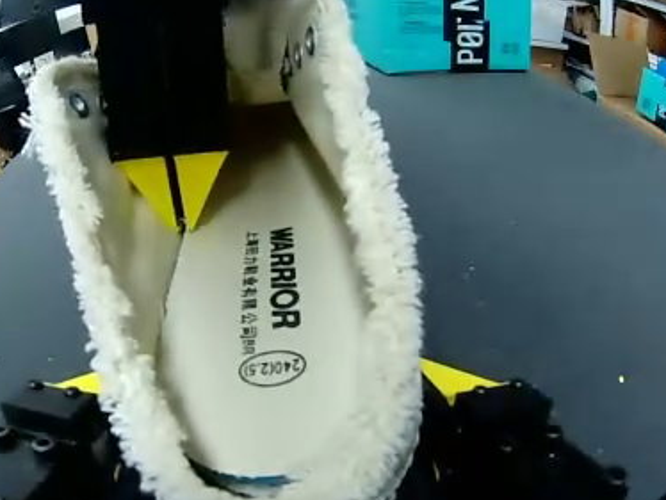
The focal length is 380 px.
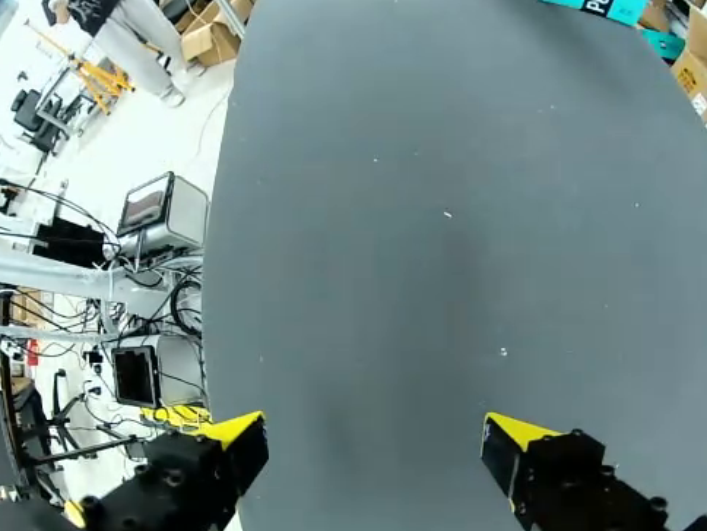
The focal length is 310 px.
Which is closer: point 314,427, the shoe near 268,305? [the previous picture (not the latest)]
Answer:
Point 314,427.
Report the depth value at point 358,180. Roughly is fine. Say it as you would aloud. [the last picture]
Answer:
Twenty-six centimetres.
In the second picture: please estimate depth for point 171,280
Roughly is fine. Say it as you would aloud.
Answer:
One hundred two centimetres.
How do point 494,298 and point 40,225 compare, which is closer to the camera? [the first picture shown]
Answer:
Point 494,298.
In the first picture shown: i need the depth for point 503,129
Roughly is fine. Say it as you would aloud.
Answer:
Twenty-seven centimetres.
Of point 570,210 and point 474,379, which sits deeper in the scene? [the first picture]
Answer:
Point 570,210.
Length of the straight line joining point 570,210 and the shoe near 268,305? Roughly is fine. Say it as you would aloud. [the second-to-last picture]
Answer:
Seventeen centimetres.
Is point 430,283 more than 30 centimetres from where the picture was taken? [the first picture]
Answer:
No.
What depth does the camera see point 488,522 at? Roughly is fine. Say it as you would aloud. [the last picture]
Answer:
Seventeen centimetres.
